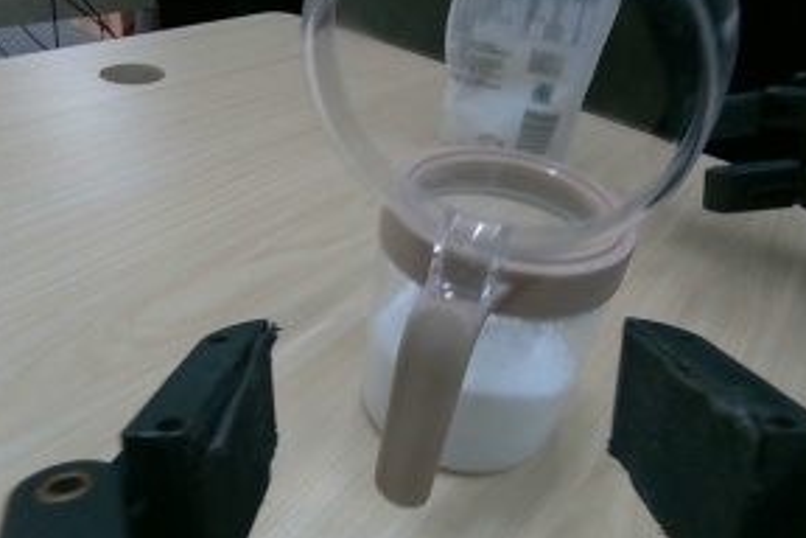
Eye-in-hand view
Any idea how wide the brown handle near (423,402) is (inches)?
0.6 in
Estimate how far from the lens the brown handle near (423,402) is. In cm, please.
15.2 cm
